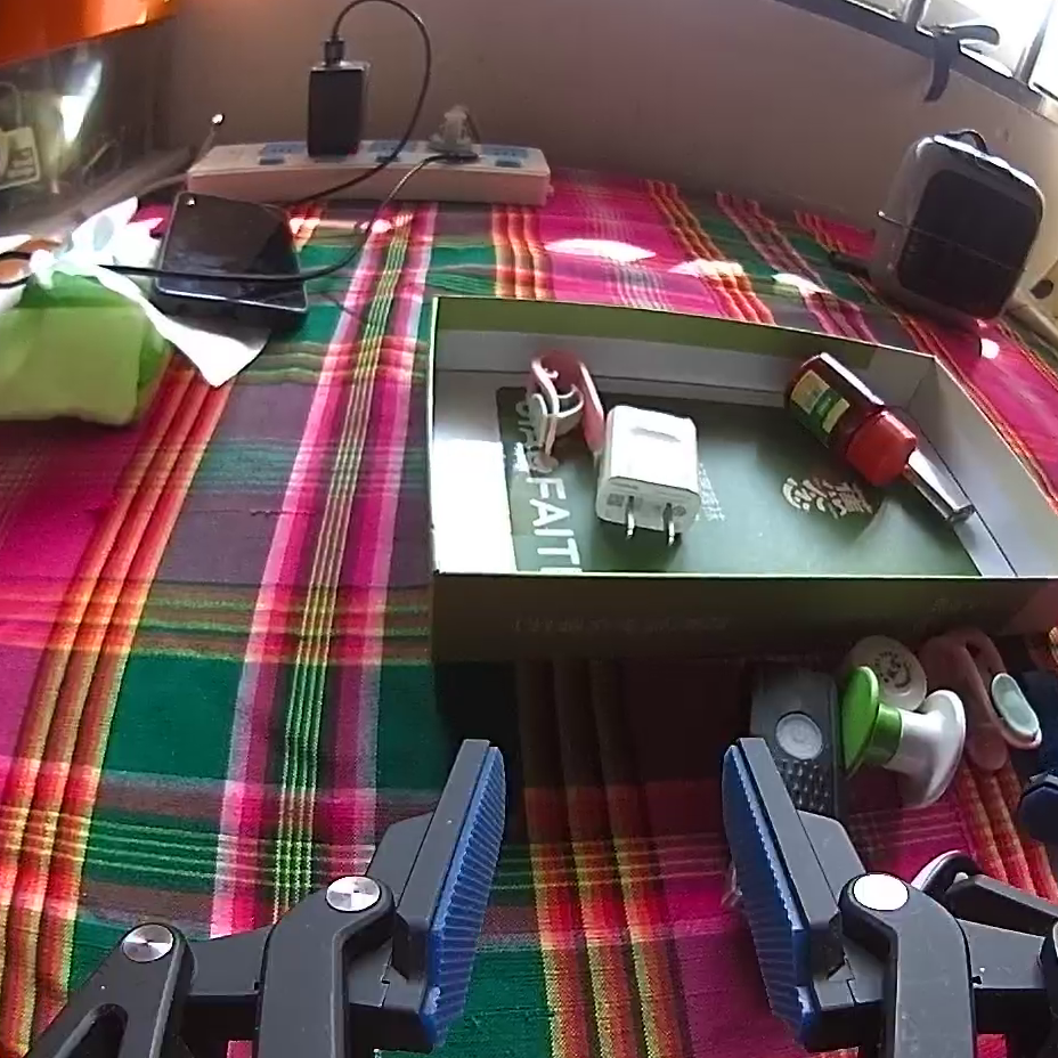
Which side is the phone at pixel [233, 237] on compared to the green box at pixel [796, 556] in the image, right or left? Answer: left
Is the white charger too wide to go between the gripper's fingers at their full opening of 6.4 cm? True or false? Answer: false
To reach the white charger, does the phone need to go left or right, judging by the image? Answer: right
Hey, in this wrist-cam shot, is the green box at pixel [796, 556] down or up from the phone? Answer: down
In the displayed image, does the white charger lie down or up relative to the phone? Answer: down
